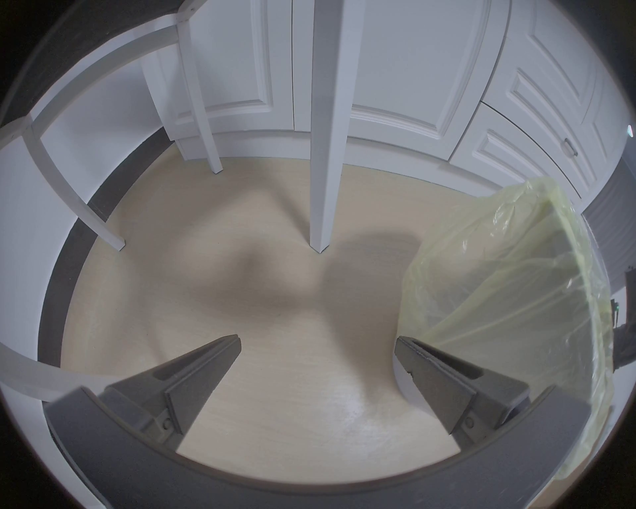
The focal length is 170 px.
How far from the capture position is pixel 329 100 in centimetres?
10.0

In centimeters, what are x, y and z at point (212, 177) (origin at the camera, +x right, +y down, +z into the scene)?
(-28.7, -20.9, 39.7)

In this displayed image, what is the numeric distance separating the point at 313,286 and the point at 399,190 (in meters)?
0.331

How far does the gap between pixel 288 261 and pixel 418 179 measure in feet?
1.436

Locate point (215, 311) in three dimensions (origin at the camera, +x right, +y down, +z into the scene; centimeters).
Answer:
(-16.1, 8.7, 23.7)

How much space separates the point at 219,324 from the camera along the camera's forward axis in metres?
0.228

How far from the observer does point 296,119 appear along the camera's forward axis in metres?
0.330

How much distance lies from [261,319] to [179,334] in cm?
14.4

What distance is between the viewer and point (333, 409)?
18.0 centimetres

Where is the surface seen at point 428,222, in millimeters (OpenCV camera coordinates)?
(256, -76, 352)

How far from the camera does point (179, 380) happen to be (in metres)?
0.042

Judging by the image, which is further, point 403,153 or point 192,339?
point 403,153

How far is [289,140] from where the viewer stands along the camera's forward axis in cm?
39.0

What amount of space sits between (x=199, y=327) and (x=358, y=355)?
0.244 metres

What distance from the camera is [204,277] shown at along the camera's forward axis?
0.861 feet

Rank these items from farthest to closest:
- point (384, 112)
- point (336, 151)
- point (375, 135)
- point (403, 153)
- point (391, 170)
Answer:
point (391, 170) → point (403, 153) → point (375, 135) → point (384, 112) → point (336, 151)

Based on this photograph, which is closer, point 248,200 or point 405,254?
point 405,254

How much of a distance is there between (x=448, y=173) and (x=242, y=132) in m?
0.576

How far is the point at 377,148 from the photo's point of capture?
0.378 meters

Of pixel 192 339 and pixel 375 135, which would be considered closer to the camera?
pixel 192 339

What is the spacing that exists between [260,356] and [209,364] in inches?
7.06

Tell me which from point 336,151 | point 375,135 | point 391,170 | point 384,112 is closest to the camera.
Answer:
point 336,151

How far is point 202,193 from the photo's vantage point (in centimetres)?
36.7
